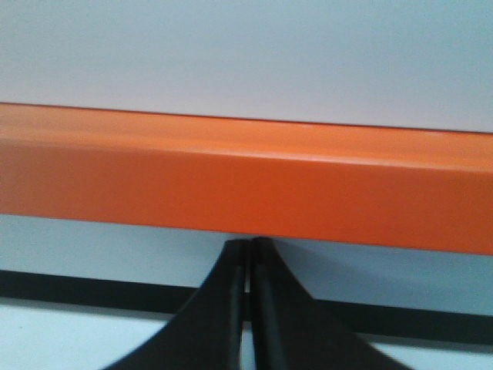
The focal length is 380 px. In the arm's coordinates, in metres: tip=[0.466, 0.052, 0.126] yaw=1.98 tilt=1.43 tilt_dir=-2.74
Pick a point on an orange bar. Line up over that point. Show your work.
Orange bar: pixel (246, 181)
Where the gripper would land: (247, 267)
Error right in the image ≈ -0.002 m
Error up in the image ≈ -0.015 m (as if seen from straight overhead; perspective puts the point's pixel above the landing spot)
Image right, in the arm's axes = (cos(yaw), sin(yaw)) = (cos(1.98), sin(1.98)) = (-0.398, 0.917)
Image up, in the arm's axes = (-sin(yaw), cos(yaw)) = (-0.917, -0.398)
Move = error right × image right + error up × image up = -0.002 × (-0.398, 0.917) + (-0.015) × (-0.917, -0.398) = (0.015, 0.004) m
Goal = tip + move = (0.466, 0.052) + (0.015, 0.004) = (0.481, 0.056) m
Distance to move = √(0.015² + 0.004²) = 0.016 m
Lined up already (within 0.02 m)? 0.016 < 0.02, so yes
